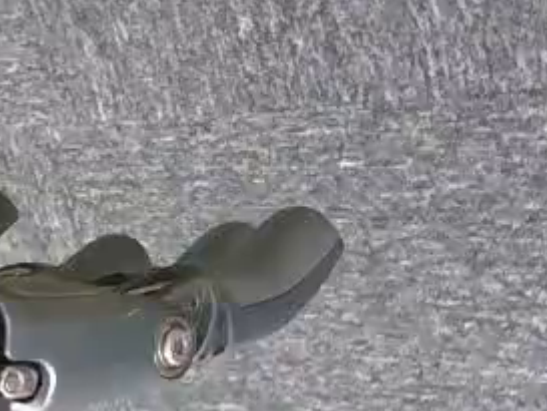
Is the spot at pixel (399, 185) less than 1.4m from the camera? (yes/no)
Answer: yes
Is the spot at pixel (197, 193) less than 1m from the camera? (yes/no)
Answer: yes
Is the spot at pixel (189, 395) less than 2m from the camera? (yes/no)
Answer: yes
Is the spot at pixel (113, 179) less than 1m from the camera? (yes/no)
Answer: yes
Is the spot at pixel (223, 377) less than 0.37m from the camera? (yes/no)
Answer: no
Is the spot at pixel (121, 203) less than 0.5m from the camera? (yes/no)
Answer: no
